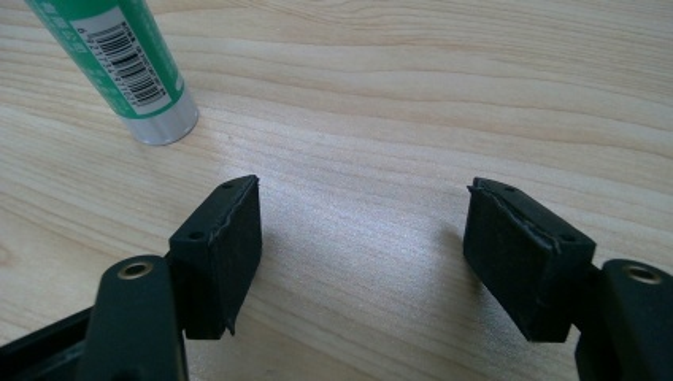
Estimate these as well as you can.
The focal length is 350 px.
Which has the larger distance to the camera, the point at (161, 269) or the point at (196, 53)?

the point at (196, 53)

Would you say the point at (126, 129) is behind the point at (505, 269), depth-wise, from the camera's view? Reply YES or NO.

YES

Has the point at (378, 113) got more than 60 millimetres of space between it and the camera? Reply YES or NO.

YES

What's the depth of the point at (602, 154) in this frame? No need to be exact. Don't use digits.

one hundred twenty-four millimetres

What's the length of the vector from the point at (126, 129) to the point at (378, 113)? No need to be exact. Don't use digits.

ninety-five millimetres

